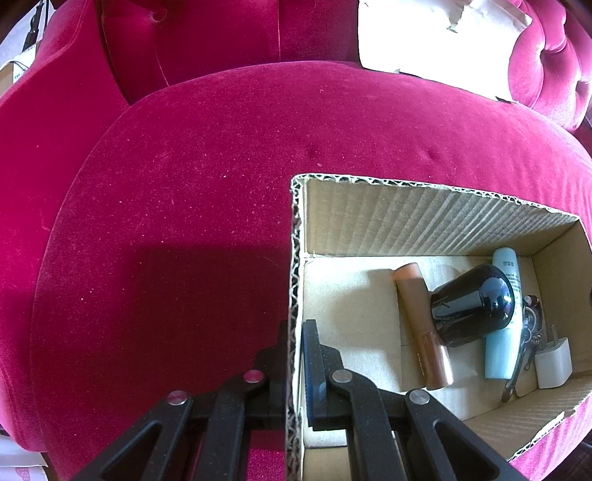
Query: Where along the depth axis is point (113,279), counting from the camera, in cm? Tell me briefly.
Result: The depth of point (113,279) is 14.8 cm.
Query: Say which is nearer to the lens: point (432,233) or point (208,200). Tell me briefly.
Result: From the camera's viewpoint, the closer of point (432,233) and point (208,200) is point (432,233).
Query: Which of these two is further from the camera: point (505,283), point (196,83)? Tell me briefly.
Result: Ranking point (505,283) and point (196,83) by depth, the farther comes out as point (196,83).
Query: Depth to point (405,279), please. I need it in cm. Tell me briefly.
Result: Looking through the camera, point (405,279) is about 13.2 cm away.
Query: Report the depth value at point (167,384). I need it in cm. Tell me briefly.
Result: The distance between the lens and point (167,384) is 11.4 cm.
